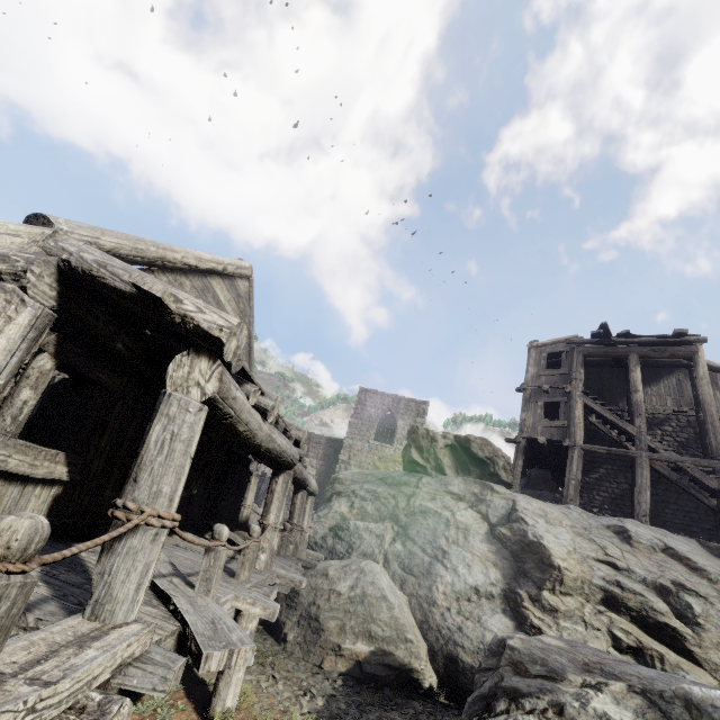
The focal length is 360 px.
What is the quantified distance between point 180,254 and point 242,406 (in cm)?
364

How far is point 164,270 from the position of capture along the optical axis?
6.16m

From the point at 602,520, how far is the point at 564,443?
193 inches

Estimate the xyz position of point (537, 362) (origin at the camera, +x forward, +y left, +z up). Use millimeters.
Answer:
(19047, -9375, -149)

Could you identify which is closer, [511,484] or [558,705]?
[558,705]

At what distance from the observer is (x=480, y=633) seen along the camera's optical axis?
8.65 meters

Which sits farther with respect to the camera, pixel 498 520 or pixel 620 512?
pixel 620 512

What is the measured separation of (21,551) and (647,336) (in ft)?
69.6

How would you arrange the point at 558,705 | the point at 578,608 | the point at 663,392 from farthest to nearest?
the point at 663,392 → the point at 578,608 → the point at 558,705

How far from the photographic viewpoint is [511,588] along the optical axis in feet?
30.8

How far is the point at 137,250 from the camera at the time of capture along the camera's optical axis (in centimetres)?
528

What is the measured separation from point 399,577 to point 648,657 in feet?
19.6

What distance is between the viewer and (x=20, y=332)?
3438mm

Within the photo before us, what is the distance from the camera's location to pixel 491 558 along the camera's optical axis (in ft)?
33.2

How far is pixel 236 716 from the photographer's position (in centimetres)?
602

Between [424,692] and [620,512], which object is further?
[620,512]

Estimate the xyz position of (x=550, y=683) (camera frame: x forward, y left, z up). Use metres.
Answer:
(4.11, -2.18, -3.69)

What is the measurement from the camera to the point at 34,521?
166cm

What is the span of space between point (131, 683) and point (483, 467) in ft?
43.0

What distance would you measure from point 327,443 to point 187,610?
2750 cm

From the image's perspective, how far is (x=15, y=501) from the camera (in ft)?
12.9

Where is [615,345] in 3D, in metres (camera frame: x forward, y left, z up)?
(17.78, -12.64, 0.69)

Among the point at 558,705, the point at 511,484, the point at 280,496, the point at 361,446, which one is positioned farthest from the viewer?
the point at 361,446
